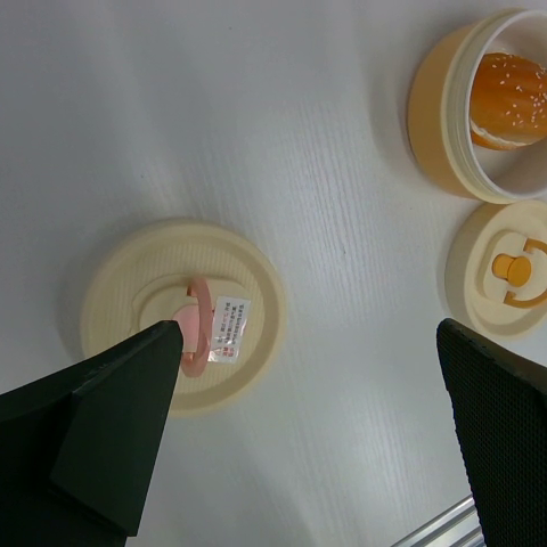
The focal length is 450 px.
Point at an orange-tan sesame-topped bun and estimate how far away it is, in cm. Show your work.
Position in the image: (517, 99)
Edges: (517, 56), (517, 147)
Apparent size = 147 − 56 = 91 px
Actual size ≈ 5.4 cm
Depth = focal length × actual size ÷ apparent size = 450 × 5.4 ÷ 91 = 26.7 cm
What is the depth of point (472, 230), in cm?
32.6
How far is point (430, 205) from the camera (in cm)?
31.6
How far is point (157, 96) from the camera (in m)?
0.230
